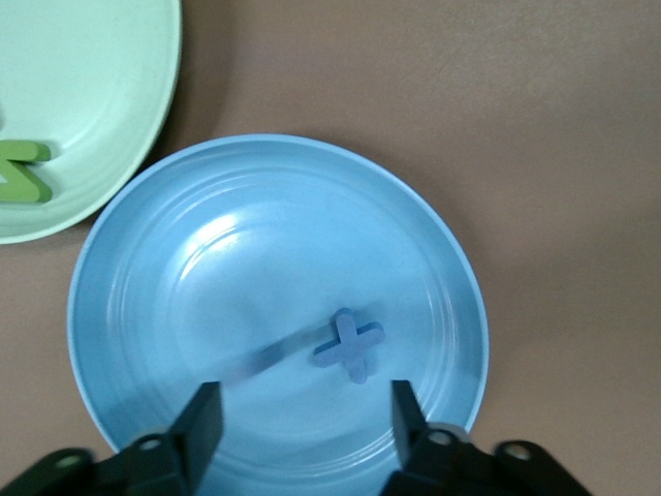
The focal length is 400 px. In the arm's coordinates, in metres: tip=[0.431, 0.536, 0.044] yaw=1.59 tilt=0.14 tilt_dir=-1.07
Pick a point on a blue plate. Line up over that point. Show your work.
Blue plate: at (232, 248)
Spot straight below the gripper: (317, 360)
Error right in the picture ≈ -0.043 m
Error up in the picture ≈ 0.054 m
Picture right, in the arm's axes = (cos(yaw), sin(yaw)) = (cos(1.59), sin(1.59)) = (-0.019, 1.000)
Picture up, in the arm's axes = (-sin(yaw), cos(yaw)) = (-1.000, -0.019)
Move = error right · picture right + error up · picture up = -0.043 · (-0.019, 1.000) + 0.054 · (-1.000, -0.019) = (-0.053, -0.044) m
Target = tip + move = (0.431, 0.536) + (-0.053, -0.044) = (0.378, 0.492) m
Distance to move = √((-0.053)² + (-0.044)²) = 0.069 m
Lined up before the move (within 0.02 m)? 0.069 ≥ 0.02, so no
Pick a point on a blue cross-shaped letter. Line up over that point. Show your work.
Blue cross-shaped letter: at (345, 350)
Spot straight below the gripper: (317, 360)
Error right in the picture ≈ 0.013 m
Error up in the picture ≈ 0.006 m
Picture right, in the arm's axes = (cos(yaw), sin(yaw)) = (cos(1.59), sin(1.59)) = (-0.019, 1.000)
Picture up, in the arm's axes = (-sin(yaw), cos(yaw)) = (-1.000, -0.019)
Move = error right · picture right + error up · picture up = 0.013 · (-0.019, 1.000) + 0.006 · (-1.000, -0.019) = (-0.006, 0.013) m
Target = tip + move = (0.431, 0.536) + (-0.006, 0.013) = (0.425, 0.549) m
Distance to move = √((-0.006)² + 0.013²) = 0.014 m
Lined up before the move (within 0.02 m)? 0.014 < 0.02, so yes
